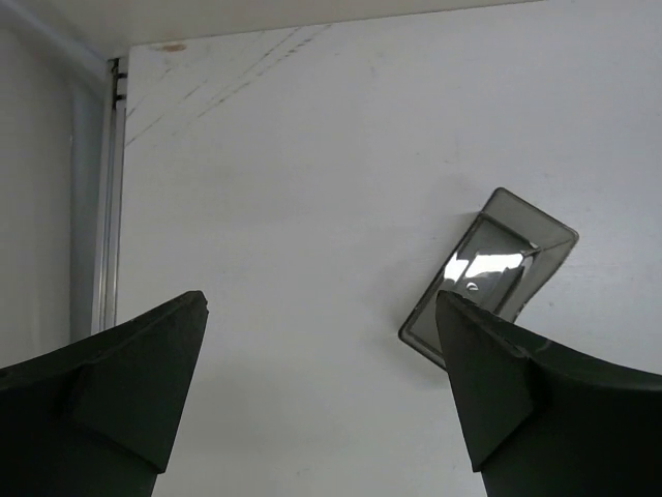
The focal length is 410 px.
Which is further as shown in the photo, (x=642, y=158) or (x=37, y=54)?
(x=37, y=54)

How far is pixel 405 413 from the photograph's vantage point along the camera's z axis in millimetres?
391

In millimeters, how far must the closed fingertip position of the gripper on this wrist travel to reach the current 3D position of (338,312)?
268

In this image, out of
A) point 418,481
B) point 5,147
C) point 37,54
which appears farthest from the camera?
point 37,54

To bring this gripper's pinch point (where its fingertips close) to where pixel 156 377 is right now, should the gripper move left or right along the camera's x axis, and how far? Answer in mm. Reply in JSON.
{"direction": "left", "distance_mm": 42}

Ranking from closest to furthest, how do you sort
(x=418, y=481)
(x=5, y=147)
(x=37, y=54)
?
(x=418, y=481), (x=5, y=147), (x=37, y=54)

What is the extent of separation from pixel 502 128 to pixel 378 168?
13.7cm

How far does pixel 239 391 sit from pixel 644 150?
47.8 centimetres

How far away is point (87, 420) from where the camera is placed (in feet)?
0.256

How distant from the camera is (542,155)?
0.415 metres

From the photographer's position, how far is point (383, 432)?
0.391 metres

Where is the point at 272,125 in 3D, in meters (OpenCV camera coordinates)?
(-0.069, -0.144, 0.453)

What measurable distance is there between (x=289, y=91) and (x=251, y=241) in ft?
0.577

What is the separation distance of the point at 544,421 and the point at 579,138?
1.414 feet

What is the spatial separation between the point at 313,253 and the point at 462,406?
0.317 meters

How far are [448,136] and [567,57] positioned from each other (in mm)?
153

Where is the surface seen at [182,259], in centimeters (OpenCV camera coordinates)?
(-16.5, 0.6, 44.1)

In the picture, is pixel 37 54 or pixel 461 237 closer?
pixel 461 237

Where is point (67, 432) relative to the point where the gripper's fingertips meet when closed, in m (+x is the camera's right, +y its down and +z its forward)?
(-0.043, 0.016, -0.077)

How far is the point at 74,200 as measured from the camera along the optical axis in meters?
0.504

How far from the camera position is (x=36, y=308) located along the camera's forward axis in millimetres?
440

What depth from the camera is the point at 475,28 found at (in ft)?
1.455

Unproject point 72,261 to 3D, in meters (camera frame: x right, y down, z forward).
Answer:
(-0.322, 0.009, 0.494)

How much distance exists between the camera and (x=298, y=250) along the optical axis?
0.428 meters

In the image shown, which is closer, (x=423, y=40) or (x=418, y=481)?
(x=418, y=481)

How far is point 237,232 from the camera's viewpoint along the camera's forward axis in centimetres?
43.9

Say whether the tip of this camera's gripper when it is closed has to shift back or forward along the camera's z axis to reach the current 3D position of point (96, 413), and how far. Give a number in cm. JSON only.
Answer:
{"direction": "back", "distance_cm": 6.8}
